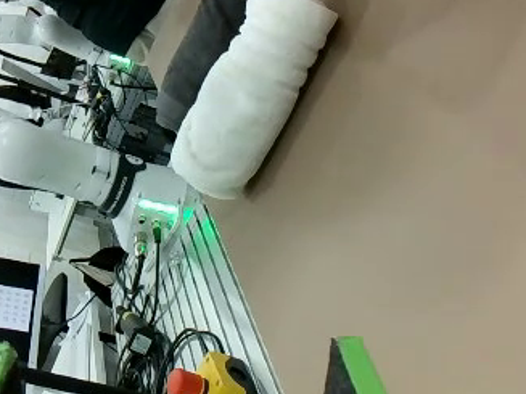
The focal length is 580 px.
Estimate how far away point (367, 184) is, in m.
0.408
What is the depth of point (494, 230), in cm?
28.7
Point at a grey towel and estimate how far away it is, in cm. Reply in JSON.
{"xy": [213, 29], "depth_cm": 66.3}
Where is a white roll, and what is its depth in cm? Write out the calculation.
Location: (235, 121)
Edge pixels: (213, 69), (291, 111)
Size in the image = sqrt((291 - 213)^2 + (111 - 69)^2) = 89 px
Real size ≈ 8.2 cm
Distance = focal length * real size / size in the image = 580 * 8.2 / 89 = 53.4 cm
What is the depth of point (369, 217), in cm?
39.5
